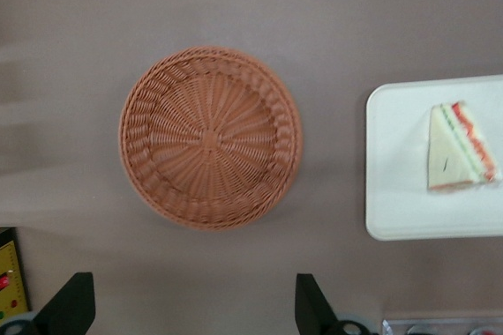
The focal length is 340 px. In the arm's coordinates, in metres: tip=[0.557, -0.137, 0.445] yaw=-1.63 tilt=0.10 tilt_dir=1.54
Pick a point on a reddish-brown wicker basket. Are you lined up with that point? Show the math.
Reddish-brown wicker basket: pixel (209, 137)
Where the gripper would land: (238, 158)
Offset right in the picture ≈ -0.049 m
Offset up in the picture ≈ 0.036 m
Picture right, in the arm's axes = (cos(yaw), sin(yaw)) = (cos(-1.63), sin(-1.63)) = (-0.059, -0.998)
Picture up, in the arm's axes = (-sin(yaw), cos(yaw)) = (0.998, -0.059)
Move = offset right · picture right + offset up · picture up = -0.049 · (-0.059, -0.998) + 0.036 · (0.998, -0.059) = (0.039, 0.047) m
Goal = tip + move = (0.557, -0.137) + (0.039, 0.047) = (0.596, -0.090) m
Length of the move = √(0.039² + 0.047²) = 0.061 m
Lined up (within 0.02 m)? 0.061 ≥ 0.02, so no
